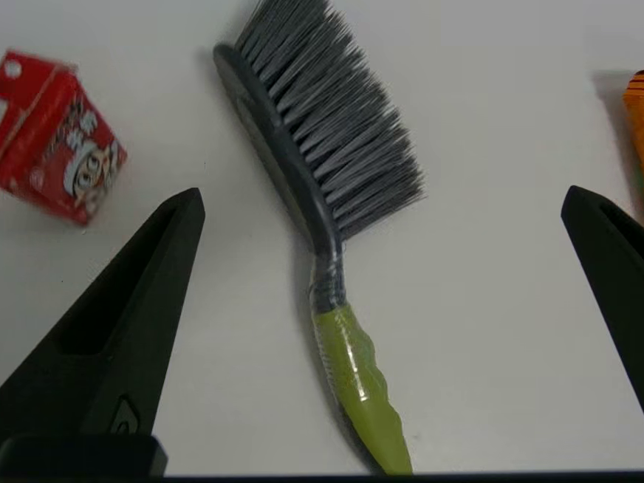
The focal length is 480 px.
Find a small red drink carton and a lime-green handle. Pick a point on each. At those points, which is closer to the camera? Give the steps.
Small red drink carton: at (33, 147), depth ≈ 18.3 cm
Lime-green handle: at (358, 377), depth ≈ 24.8 cm
Compare the depths: 18.3 < 24.8
Answer: small red drink carton
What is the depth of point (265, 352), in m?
0.266
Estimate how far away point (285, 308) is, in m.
0.274
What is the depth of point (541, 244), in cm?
32.1
